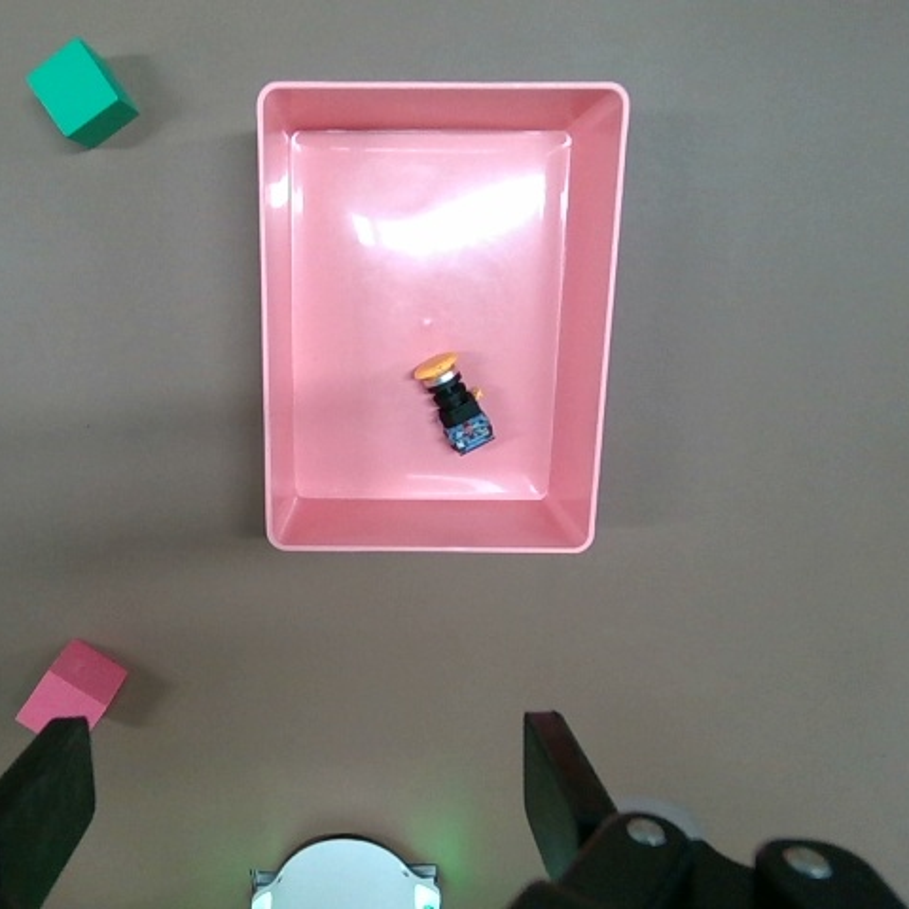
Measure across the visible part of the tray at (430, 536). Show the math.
Physical size ≈ 32.0 cm
Edge pixels: (443, 84), (443, 550)
Size in the image = 550 - 84 = 466 px
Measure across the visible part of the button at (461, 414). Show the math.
Physical size ≈ 8.0 cm
Edge pixels: (432, 360), (479, 446)
Size in the image = √((479 - 432)² + (446 - 360)²) = 98 px
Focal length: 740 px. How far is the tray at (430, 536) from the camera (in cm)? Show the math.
Distance = focal length × physical size / size in the image = 740 × 32.0 / 466 = 50.8 cm
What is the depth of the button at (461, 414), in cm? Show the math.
Distance = focal length × physical size / size in the image = 740 × 8.0 / 98 = 60.4 cm
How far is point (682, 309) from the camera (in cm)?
59.1
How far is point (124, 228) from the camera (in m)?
0.587
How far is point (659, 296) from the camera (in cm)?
58.9
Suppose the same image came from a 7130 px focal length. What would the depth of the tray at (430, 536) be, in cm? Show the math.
Distance = focal length × physical size / size in the image = 7130 × 32.0 / 466 = 489.6 cm
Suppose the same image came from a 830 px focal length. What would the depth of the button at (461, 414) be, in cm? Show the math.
Distance = focal length × physical size / size in the image = 830 × 8.0 / 98 = 67.8 cm
